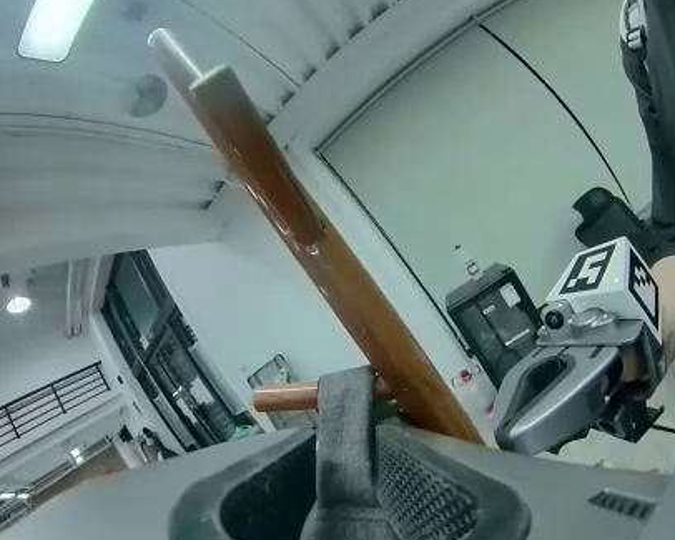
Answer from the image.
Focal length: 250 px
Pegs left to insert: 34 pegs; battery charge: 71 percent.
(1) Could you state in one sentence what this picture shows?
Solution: The picture shows a wide-angle indoor view of a glossy brown pole in front of the camera, with a grey marker-bearing device to the right.
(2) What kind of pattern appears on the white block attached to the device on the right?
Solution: The white block bears black-and-white square marker patterns.
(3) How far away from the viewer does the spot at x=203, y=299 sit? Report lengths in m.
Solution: Maybe 2.6 meters.
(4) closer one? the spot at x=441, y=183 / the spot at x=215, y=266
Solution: The spot at x=441, y=183 sits closer.
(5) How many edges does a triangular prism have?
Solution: Nine edges
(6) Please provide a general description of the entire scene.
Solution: A long, glossy brown pole extends diagonally across an indoor space with pale walls and ceiling lights, and a shorter brown rod lies beside a grey fabric-covered part in the foreground. On the right is a grey hand-held device bearing black-and-white square markers. A dark cabinet with a bottle on top stands against the wall in the background.
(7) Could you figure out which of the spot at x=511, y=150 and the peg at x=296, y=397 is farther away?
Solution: The spot at x=511, y=150 is the more distant one.
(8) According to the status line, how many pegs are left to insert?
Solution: 34 pegs
